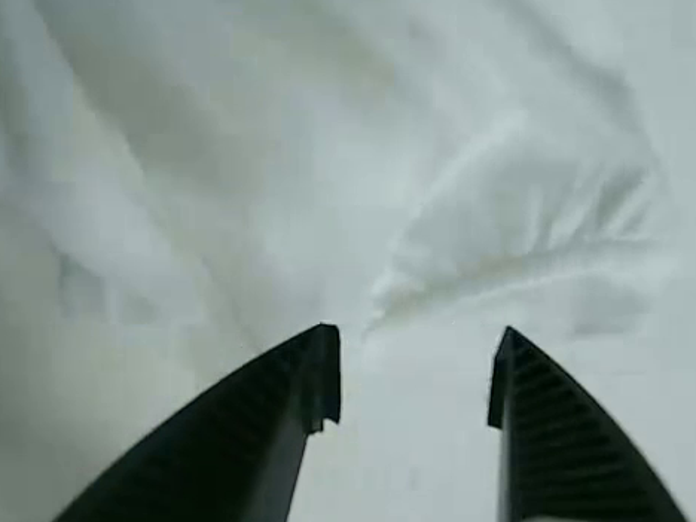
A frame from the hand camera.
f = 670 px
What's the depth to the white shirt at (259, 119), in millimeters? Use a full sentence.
The z-distance from the camera to the white shirt at (259, 119) is 196 mm.

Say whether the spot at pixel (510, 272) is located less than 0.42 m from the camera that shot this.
Yes.

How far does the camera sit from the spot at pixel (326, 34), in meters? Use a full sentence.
The z-distance from the camera to the spot at pixel (326, 34) is 0.191 m.

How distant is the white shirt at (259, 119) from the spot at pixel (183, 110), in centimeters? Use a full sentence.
A straight line from the spot at pixel (183, 110) to the white shirt at (259, 119) would be 2.2 cm long.

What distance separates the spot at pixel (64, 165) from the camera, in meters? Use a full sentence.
The spot at pixel (64, 165) is at a depth of 0.195 m.

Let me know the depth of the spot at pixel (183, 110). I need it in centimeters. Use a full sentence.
Looking through the camera, the spot at pixel (183, 110) is about 19.4 cm away.

